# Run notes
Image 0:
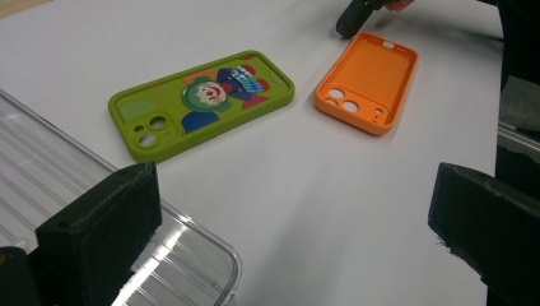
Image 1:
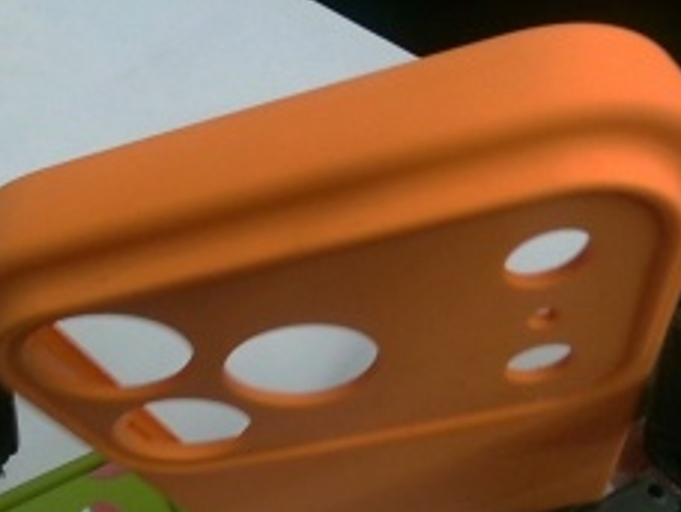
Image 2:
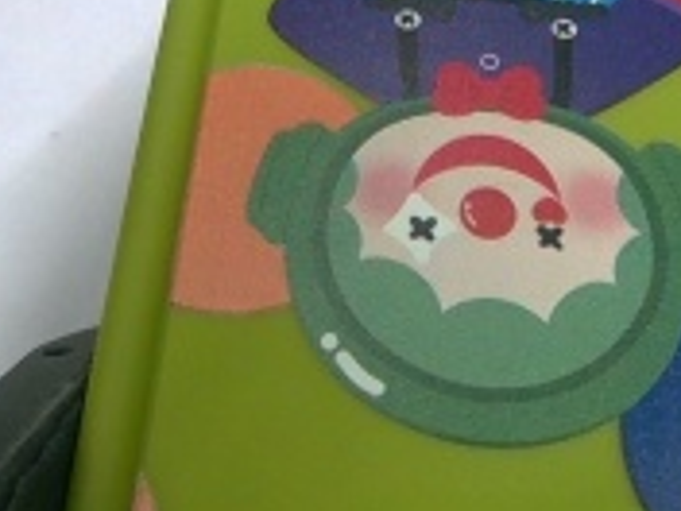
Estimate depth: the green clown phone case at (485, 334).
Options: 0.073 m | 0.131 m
0.073 m

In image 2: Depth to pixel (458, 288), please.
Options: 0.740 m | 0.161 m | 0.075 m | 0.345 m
0.075 m

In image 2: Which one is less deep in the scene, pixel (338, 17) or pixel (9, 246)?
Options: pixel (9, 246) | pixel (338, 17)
pixel (338, 17)

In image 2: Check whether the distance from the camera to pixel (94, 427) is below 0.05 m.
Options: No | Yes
No

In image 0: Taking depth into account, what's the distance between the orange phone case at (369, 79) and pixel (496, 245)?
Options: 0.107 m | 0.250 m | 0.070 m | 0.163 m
0.250 m

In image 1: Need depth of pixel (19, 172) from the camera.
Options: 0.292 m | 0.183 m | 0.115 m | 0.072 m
0.292 m

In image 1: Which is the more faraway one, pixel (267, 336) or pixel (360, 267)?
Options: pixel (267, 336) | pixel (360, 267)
pixel (267, 336)

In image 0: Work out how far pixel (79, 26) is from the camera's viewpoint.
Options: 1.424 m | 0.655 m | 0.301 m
0.301 m

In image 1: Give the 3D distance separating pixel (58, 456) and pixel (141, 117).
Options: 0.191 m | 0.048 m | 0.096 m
0.191 m

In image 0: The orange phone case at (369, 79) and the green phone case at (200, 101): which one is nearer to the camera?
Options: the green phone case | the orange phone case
the green phone case

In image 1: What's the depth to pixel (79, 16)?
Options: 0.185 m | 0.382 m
0.382 m

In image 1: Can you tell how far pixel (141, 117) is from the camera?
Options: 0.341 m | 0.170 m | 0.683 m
0.341 m

